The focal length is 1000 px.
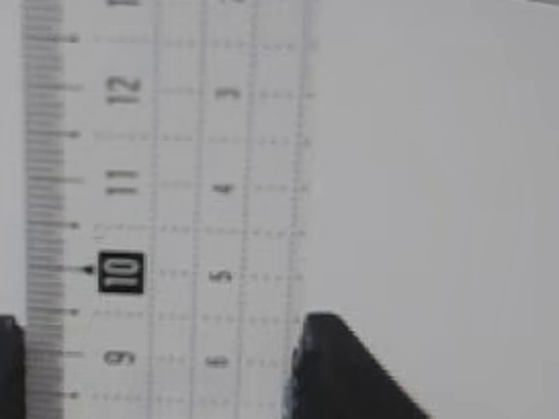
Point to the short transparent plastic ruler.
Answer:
(164, 92)

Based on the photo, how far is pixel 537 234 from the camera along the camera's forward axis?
0.486 metres

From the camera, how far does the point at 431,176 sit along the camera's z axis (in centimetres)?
52.4

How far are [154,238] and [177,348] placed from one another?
0.013m

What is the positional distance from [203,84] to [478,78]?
0.541 metres

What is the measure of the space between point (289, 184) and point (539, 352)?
12.77 inches

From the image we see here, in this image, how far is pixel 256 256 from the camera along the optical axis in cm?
11.1

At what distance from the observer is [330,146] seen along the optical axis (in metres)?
0.545

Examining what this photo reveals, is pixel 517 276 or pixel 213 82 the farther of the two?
pixel 517 276

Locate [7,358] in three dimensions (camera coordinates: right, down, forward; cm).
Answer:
(-2.8, 1.5, 10.2)

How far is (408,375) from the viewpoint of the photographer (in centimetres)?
39.6

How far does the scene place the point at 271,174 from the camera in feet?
0.358

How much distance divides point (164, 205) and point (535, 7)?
0.671m

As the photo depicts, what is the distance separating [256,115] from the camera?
0.351ft

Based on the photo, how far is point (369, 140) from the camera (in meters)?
0.554

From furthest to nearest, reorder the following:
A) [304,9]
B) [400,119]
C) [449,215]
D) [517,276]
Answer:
[400,119]
[449,215]
[517,276]
[304,9]

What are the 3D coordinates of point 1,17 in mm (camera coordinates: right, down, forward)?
(-193, -133, 675)
